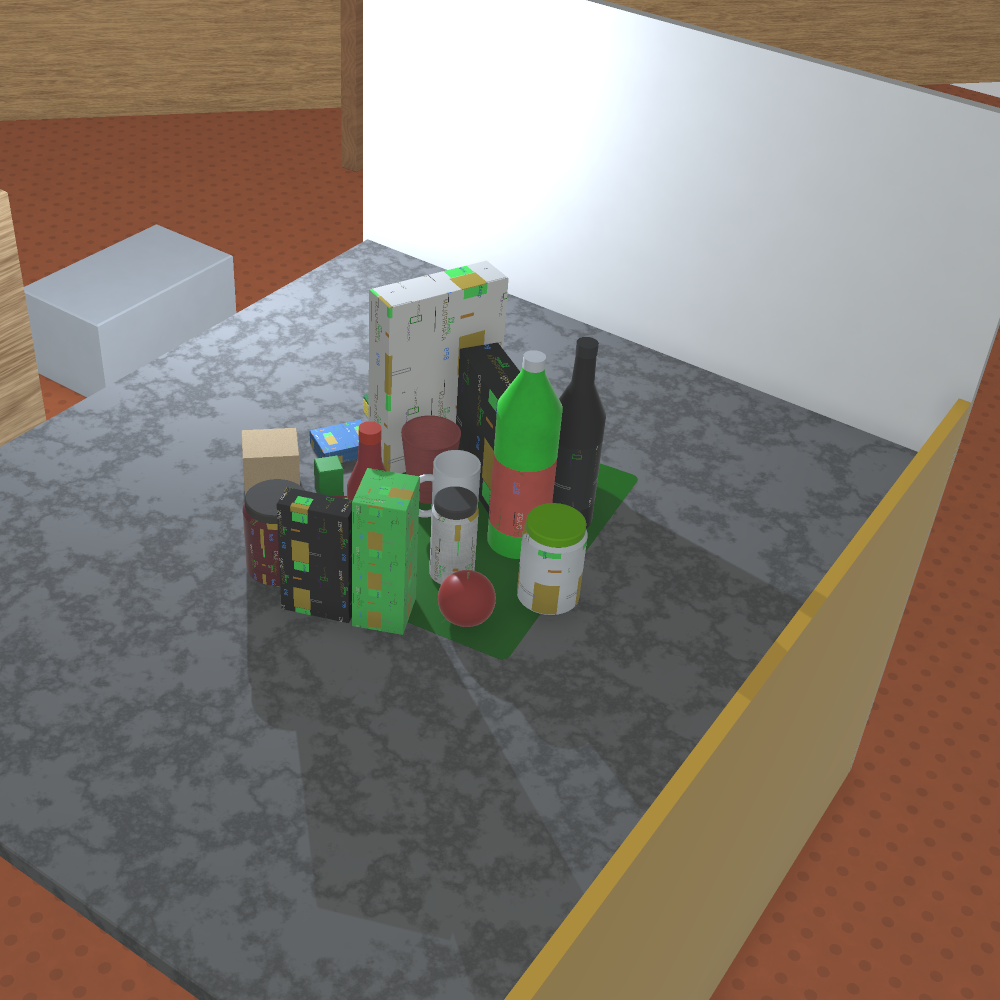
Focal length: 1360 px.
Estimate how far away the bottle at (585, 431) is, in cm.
189.8
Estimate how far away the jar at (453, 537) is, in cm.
187.6
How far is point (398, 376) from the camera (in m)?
1.960
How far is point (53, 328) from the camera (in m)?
3.424
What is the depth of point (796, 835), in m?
2.363
